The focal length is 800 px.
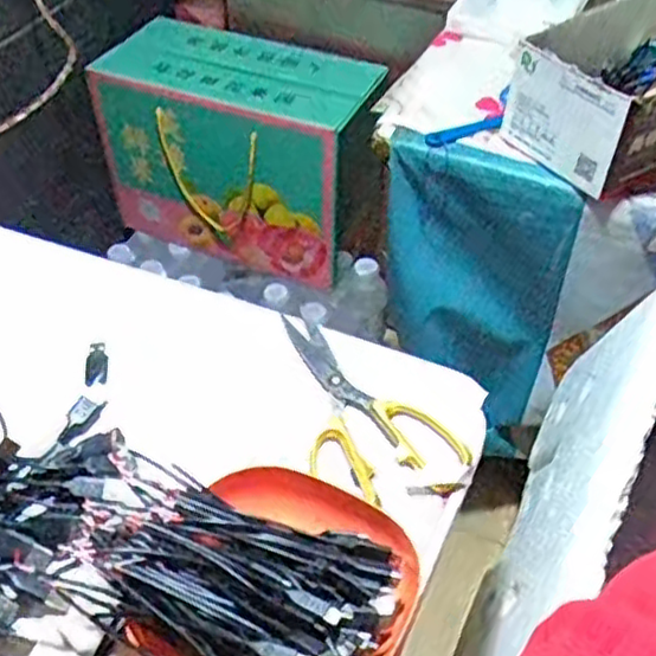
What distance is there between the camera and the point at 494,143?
0.724 m

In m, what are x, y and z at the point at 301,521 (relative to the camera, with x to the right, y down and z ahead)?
(-0.015, 0.113, 0.464)

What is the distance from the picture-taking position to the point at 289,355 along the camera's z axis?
571 mm

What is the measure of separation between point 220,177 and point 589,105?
472 millimetres

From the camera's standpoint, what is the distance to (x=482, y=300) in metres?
0.819

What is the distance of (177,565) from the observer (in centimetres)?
41.1

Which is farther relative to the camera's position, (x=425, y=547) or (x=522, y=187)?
(x=522, y=187)

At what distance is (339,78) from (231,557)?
671 mm

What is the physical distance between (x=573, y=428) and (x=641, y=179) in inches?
9.02

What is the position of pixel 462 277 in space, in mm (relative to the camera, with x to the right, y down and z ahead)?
(136, -51, 810)

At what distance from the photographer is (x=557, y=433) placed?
28.43 inches

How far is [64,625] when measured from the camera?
43.4 cm

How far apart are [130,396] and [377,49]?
58.8 cm

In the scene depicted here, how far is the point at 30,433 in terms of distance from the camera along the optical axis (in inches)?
20.44

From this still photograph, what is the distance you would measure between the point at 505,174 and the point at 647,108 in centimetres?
12.5

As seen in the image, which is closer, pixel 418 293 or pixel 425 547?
pixel 425 547

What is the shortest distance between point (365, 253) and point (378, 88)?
0.220m

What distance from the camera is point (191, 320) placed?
60.1 cm

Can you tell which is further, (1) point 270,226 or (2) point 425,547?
(1) point 270,226

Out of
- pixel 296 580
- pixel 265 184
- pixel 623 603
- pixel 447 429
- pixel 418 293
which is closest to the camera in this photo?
pixel 623 603

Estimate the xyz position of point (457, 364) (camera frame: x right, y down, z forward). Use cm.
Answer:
(14.5, 4.1, 89.6)

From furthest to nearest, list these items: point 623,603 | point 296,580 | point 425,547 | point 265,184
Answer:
point 265,184 > point 425,547 > point 296,580 > point 623,603

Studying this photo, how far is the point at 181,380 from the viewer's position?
0.560m
